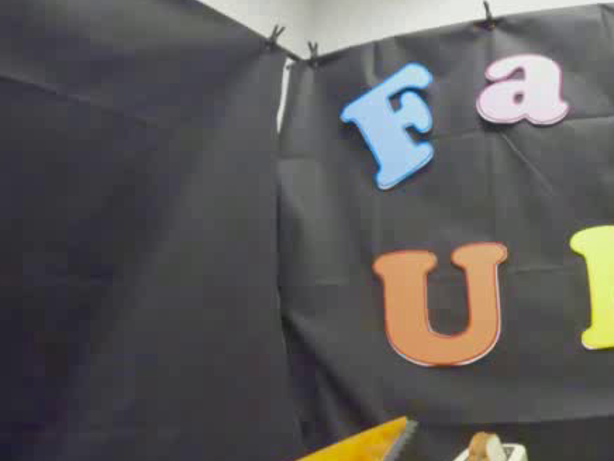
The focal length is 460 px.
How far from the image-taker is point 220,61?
1.24 m

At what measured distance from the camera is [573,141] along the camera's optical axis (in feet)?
3.03

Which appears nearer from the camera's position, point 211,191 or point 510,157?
point 510,157

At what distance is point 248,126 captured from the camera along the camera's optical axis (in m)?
1.27

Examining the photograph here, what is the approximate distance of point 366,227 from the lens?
3.781 ft

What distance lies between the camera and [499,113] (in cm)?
105.2

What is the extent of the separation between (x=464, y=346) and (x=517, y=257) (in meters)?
0.26

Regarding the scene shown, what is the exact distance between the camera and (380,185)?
1.17 meters

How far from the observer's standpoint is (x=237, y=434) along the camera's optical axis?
3.258ft

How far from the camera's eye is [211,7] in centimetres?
121.9

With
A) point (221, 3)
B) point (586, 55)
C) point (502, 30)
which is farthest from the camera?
point (221, 3)

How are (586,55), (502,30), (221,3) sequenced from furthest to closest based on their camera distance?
(221,3)
(502,30)
(586,55)

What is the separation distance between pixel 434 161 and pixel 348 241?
0.31 meters

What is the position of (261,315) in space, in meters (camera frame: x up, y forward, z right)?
(-0.228, 1.129, -0.123)

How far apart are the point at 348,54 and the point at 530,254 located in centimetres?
91.8

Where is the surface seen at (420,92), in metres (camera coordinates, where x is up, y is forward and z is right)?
(0.435, 1.199, 0.284)

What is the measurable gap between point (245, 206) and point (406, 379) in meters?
0.62

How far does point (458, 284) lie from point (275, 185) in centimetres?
58.2

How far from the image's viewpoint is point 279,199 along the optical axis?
1262mm

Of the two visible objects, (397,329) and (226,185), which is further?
(226,185)

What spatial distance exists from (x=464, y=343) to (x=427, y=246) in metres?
0.27

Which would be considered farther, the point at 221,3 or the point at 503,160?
the point at 221,3

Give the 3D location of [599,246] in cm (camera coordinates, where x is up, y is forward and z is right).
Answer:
(-3.6, 82.6, 60.6)
